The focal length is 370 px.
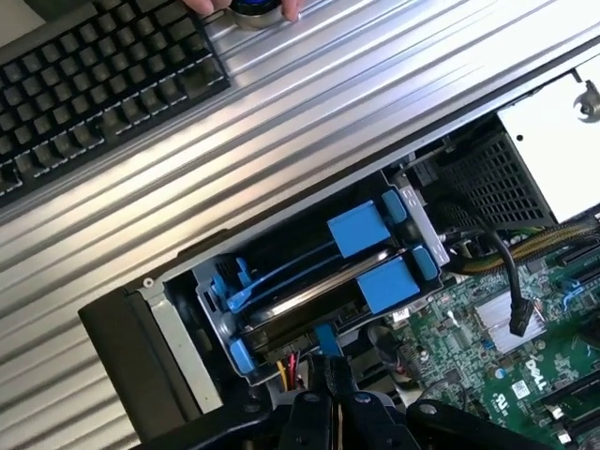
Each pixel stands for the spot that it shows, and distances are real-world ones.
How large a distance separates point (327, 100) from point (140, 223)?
0.713 feet

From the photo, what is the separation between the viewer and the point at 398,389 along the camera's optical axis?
33.3cm

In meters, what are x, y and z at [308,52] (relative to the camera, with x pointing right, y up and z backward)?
(0.009, 0.174, -0.359)

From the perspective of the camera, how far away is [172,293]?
0.183 metres

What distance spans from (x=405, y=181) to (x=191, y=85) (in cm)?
23.0

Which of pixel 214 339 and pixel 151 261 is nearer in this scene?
pixel 214 339

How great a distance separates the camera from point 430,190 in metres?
0.295

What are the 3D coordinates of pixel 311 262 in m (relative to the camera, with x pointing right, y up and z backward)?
(0.007, -0.019, -0.215)

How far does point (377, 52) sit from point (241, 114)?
0.146 meters

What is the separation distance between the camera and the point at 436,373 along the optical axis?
0.320 meters

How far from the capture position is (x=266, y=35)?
0.361m

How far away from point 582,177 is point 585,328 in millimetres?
181

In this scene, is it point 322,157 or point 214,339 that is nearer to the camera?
point 214,339

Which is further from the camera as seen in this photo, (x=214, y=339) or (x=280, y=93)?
(x=280, y=93)

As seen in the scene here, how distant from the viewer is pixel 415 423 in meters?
0.097

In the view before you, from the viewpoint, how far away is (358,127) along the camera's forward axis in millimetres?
355

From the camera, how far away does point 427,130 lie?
0.580 ft

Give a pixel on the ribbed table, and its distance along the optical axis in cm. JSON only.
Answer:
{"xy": [357, 121], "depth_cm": 35.5}
